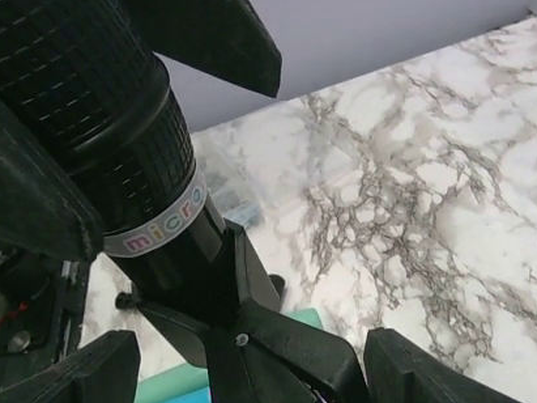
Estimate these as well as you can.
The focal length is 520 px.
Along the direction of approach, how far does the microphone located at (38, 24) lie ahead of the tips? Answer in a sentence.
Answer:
The microphone located at (38, 24) is 2.4 centimeters ahead.
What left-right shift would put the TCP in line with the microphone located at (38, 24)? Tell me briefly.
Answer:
For the microphone located at (38, 24): 4.1 centimeters left.
